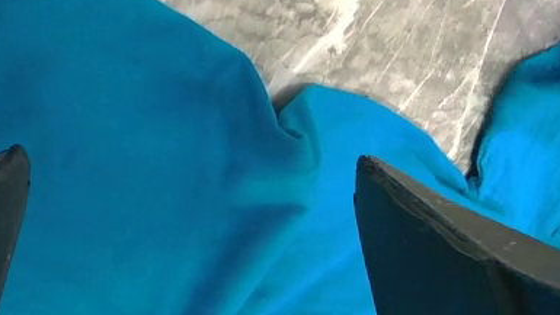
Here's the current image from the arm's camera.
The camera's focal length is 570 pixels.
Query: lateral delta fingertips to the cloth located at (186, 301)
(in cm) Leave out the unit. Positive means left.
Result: +0.4
